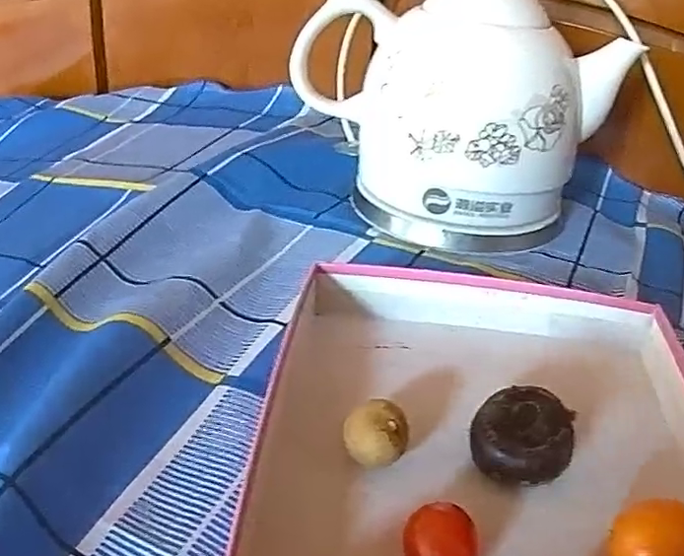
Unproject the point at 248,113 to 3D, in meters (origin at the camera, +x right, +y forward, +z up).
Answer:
(-0.099, 0.624, 0.177)

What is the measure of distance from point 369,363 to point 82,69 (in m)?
0.670

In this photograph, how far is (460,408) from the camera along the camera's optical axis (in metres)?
0.266

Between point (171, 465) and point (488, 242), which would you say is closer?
point (171, 465)

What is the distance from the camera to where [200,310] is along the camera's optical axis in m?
0.318

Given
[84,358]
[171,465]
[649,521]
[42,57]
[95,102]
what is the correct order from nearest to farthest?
[649,521] < [171,465] < [84,358] < [95,102] < [42,57]

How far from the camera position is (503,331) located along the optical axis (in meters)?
0.313

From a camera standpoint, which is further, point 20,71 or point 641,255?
point 20,71

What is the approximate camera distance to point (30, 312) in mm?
304

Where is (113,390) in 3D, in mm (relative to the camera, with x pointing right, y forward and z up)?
(-103, 255, -46)

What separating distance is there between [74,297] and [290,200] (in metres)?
0.178

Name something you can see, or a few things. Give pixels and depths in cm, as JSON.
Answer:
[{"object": "white kettle", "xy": [476, 125], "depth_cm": 35.1}, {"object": "blue checked cloth", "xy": [1, 330], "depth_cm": 28.8}, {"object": "dark flat-topped fruit", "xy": [521, 432], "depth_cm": 22.2}, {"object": "red tomato", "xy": [442, 547], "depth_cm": 18.2}, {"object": "pale round fruit", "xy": [375, 432], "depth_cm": 22.3}]

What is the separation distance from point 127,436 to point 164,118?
1.514 ft

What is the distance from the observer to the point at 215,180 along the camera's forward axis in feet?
1.429

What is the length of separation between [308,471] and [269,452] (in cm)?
2.1

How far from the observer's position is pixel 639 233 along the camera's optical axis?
444mm

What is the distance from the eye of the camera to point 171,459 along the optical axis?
24.0 centimetres

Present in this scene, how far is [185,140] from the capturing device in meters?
0.563
